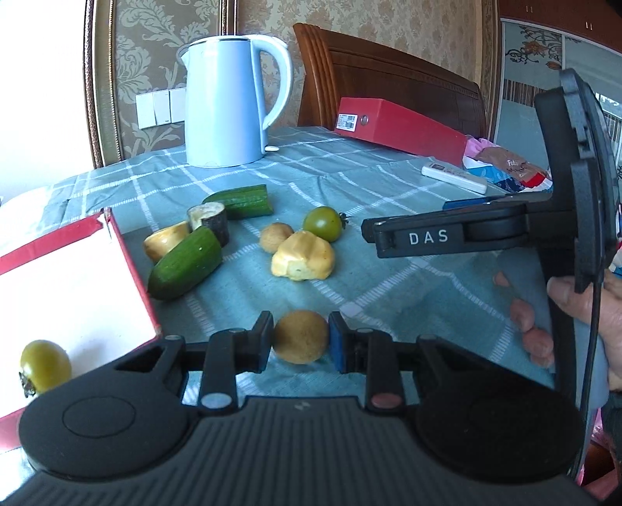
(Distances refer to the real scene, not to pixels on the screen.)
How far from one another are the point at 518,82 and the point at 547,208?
3378 millimetres

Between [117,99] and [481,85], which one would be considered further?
[481,85]

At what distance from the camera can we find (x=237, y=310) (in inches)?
7.54

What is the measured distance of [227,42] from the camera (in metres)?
0.374

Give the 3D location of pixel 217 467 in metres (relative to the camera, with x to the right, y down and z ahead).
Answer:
(-0.015, 0.040, 0.039)

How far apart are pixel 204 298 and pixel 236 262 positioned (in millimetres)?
50

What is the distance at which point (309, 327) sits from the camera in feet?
0.450

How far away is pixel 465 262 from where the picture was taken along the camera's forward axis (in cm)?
24.8

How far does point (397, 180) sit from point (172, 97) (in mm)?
578

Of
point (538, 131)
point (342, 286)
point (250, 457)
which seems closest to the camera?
point (250, 457)

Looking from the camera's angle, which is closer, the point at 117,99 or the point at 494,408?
the point at 494,408

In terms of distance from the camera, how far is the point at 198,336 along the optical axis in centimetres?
17.0

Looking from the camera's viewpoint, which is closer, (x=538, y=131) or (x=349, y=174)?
(x=349, y=174)

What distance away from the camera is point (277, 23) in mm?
724

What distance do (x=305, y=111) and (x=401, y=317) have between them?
842mm

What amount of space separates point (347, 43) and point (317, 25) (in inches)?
5.21

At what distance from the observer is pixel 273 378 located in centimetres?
14.4

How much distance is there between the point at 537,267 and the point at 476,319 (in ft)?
0.230

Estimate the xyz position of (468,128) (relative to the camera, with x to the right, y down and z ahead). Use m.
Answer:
(1.128, -0.801, 1.609)

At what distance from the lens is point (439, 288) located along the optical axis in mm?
215

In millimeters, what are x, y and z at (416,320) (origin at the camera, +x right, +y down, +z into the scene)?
(79, 51, 185)

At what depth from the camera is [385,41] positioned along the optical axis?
102.7cm

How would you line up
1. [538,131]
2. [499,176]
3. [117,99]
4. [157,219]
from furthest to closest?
[538,131]
[499,176]
[117,99]
[157,219]
